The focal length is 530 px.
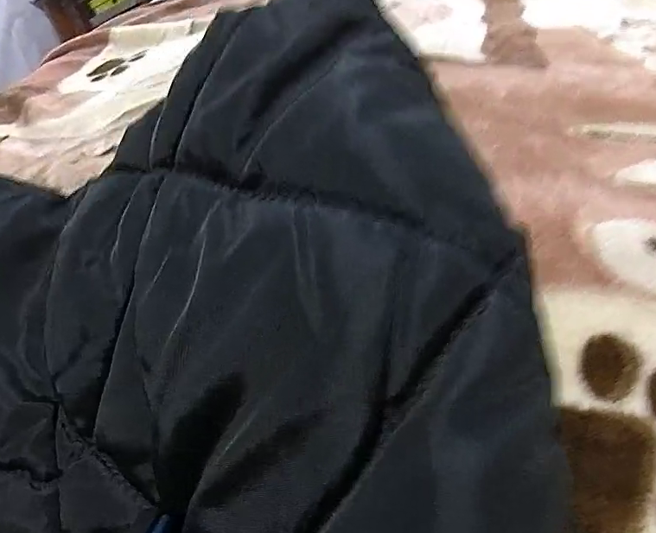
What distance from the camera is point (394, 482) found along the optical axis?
0.09 metres

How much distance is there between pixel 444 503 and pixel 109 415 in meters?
0.09

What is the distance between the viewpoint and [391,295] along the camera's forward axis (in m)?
0.10

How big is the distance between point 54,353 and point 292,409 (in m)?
0.08

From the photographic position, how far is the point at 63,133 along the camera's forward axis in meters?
0.54

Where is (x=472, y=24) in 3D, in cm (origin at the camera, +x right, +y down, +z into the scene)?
(13.9, -24.5, 47.4)

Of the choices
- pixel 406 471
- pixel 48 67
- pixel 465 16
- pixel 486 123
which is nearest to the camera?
pixel 406 471

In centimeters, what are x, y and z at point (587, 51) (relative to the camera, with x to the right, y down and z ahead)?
(20.5, -18.6, 37.2)

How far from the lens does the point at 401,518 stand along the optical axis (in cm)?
8.2

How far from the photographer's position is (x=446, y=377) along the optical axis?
0.09m

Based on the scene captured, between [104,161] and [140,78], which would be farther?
[140,78]

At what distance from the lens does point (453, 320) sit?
0.327ft

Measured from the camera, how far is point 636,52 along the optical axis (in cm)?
36.0

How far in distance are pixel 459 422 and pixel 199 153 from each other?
9.9 centimetres

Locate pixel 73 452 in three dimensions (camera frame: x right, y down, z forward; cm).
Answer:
(-7.3, 5.0, 13.2)

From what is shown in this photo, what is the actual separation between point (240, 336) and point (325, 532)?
0.04 m

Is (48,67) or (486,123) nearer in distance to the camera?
(486,123)

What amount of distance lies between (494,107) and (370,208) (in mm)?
244

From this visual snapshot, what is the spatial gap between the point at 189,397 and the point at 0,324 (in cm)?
9.4

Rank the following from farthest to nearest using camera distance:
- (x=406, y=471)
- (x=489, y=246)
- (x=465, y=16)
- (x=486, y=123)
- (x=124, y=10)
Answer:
1. (x=124, y=10)
2. (x=465, y=16)
3. (x=486, y=123)
4. (x=489, y=246)
5. (x=406, y=471)

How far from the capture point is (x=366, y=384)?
0.316ft

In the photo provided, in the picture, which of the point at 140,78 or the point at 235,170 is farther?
the point at 140,78

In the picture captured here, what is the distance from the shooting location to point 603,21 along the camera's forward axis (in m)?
0.44
